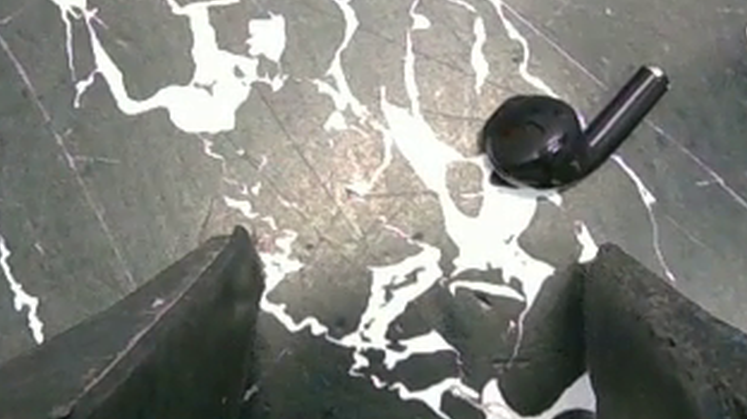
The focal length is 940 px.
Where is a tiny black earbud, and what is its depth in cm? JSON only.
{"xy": [535, 144], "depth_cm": 15.2}
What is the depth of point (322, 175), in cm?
15.4
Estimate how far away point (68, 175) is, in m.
0.152
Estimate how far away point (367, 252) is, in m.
0.153
